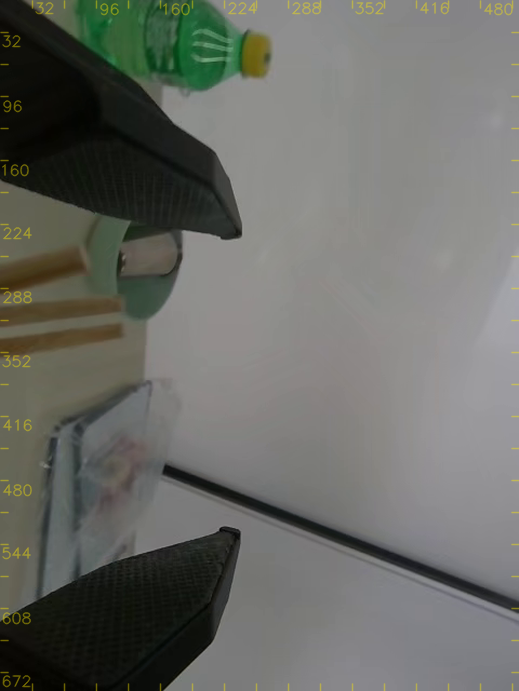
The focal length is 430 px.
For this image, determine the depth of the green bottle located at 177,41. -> 348 millimetres.
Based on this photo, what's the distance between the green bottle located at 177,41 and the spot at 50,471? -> 456 millimetres.
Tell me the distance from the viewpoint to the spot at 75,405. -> 511 millimetres.
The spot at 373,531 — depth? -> 762 millimetres.
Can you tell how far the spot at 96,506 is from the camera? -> 560 millimetres.
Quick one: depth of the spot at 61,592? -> 78 millimetres.
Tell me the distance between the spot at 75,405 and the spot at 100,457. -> 79 millimetres.
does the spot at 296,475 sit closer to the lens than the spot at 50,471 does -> Nope.
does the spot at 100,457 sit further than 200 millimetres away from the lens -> Yep.
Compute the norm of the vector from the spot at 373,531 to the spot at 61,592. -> 782 millimetres.
